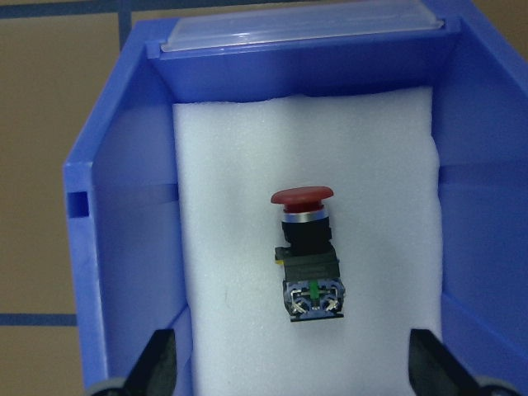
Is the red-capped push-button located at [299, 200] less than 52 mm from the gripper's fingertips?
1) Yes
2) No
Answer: 2)
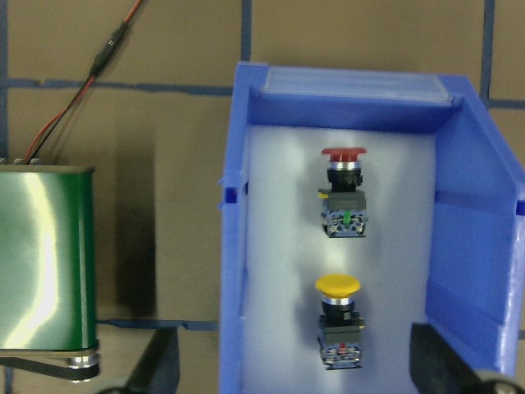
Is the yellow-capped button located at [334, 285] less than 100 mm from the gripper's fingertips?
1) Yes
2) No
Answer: 2)
